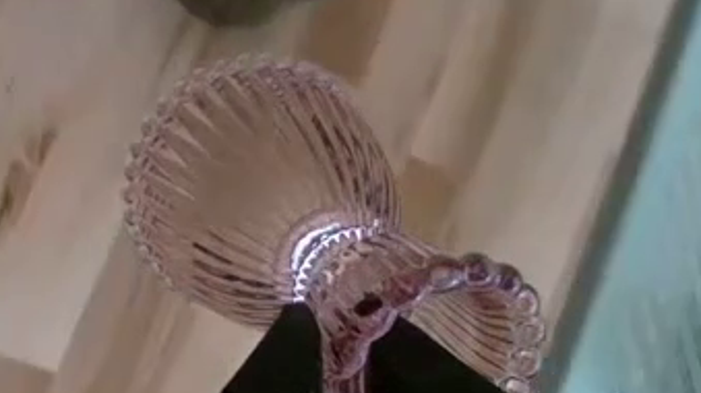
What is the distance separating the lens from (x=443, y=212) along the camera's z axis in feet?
1.331

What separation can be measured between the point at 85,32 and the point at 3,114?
55 millimetres

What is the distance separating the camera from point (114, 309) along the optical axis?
12.72 inches

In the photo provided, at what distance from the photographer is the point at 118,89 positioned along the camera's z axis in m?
0.317

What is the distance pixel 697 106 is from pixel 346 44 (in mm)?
175

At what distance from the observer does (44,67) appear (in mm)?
301

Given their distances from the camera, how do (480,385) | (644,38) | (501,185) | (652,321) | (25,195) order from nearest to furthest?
1. (480,385)
2. (652,321)
3. (25,195)
4. (501,185)
5. (644,38)

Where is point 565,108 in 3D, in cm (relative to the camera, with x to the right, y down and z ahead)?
(13.5, -5.5, 44.2)

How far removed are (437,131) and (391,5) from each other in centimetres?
7.6

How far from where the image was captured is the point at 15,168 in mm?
298

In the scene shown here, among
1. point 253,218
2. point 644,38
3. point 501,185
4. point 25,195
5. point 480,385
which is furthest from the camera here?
point 644,38

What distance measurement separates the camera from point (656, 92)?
265mm

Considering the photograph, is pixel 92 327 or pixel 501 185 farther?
pixel 501 185

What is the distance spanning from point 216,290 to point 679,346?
0.214 m

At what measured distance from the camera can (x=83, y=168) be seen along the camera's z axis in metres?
0.312

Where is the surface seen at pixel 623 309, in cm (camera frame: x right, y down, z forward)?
(10.0, 4.2, 25.8)

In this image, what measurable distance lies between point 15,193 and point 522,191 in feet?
0.963

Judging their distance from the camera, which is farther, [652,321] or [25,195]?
[25,195]

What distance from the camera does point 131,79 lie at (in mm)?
320

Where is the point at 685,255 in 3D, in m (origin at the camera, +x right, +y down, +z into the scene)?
(0.129, 0.023, 0.272)

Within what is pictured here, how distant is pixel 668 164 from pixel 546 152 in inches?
6.88

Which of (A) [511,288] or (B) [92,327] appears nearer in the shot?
(A) [511,288]

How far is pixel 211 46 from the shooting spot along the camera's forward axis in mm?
336
